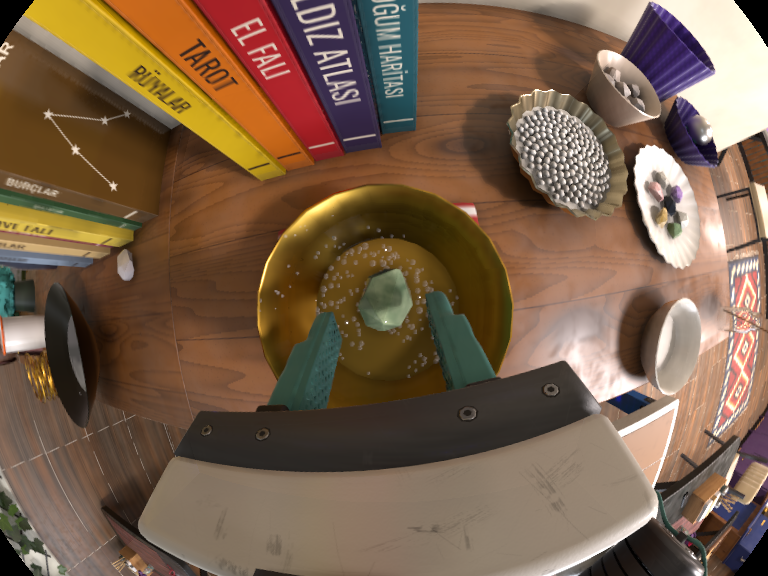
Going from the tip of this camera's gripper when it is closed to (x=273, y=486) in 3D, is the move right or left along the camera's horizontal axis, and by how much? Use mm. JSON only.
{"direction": "left", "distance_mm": 22}

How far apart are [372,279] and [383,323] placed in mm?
29

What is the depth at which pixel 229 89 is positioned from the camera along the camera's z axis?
0.103 meters

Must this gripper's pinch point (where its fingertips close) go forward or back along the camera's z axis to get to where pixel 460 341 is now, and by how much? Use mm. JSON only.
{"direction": "back", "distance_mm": 53}

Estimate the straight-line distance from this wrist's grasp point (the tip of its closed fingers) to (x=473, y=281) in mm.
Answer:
68

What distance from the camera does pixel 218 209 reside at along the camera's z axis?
0.227 metres

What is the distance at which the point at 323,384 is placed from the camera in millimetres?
110

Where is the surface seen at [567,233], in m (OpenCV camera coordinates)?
(0.161, -0.048, 0.199)

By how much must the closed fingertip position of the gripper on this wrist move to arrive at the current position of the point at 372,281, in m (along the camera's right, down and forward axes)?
(-0.006, -0.021, 0.020)

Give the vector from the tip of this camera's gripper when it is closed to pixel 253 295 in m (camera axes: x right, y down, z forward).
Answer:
(-0.114, -0.010, 0.071)

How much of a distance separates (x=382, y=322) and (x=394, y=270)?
0.034 m

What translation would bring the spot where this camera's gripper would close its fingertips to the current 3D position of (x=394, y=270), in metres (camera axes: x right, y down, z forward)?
(0.008, -0.028, 0.024)

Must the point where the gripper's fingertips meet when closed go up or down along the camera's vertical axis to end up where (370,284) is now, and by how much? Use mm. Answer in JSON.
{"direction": "up", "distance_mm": 19}

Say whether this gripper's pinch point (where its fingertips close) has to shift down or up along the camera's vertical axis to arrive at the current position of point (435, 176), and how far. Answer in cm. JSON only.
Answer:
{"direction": "up", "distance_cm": 10.9}

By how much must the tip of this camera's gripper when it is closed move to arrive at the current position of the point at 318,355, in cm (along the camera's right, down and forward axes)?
(-2.7, 1.3, -3.8)

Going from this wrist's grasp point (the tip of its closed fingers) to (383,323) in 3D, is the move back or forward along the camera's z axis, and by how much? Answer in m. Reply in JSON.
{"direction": "forward", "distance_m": 0.020}

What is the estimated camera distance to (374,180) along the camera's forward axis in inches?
8.42

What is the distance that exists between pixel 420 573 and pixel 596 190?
26.7cm

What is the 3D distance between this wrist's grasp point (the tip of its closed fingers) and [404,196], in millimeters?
71

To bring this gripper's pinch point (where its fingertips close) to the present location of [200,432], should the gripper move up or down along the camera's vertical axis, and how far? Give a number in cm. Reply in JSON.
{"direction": "down", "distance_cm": 2.5}
